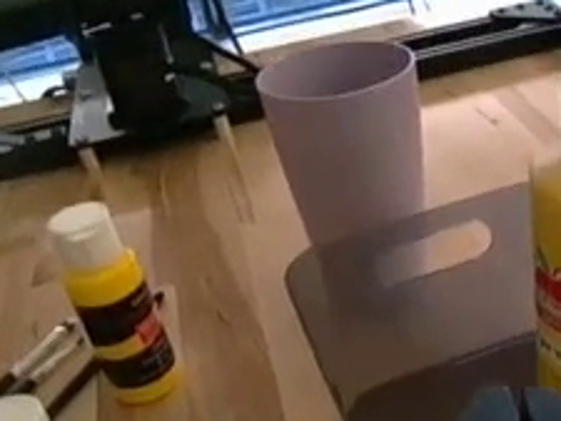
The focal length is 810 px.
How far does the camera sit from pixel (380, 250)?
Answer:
Depth: 35.7 centimeters.
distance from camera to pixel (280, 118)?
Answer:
That's 38.2 centimeters.
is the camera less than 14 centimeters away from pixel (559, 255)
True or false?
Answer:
false
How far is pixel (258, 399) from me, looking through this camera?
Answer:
Pixel (258, 399) sits about 39.7 centimeters away.
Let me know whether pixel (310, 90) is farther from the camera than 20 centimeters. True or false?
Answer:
true
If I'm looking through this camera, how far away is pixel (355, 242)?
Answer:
35.3 centimeters, roughly.
